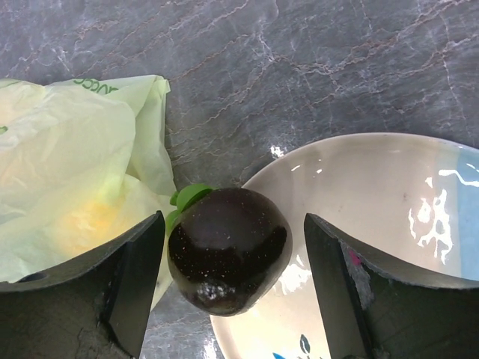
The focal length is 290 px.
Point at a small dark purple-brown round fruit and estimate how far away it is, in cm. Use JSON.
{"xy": [228, 249], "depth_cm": 13.0}
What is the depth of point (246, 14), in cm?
17.4
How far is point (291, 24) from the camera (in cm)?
16.4
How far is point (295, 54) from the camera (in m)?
0.17
